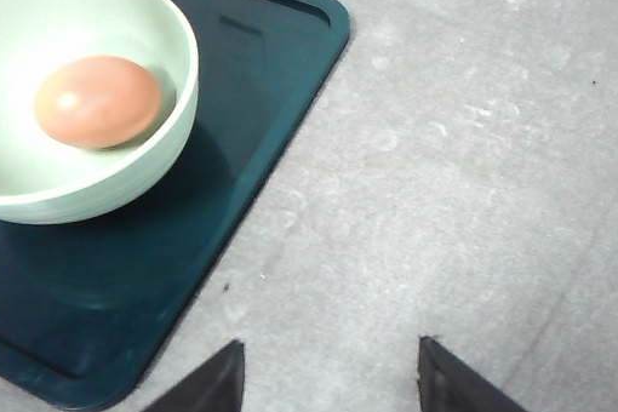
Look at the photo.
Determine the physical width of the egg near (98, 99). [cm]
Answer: I'd put it at 5.9 centimeters.
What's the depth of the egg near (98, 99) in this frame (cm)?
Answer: About 25.8 centimeters.
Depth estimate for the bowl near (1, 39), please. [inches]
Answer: It's roughly 10.6 inches from the lens.
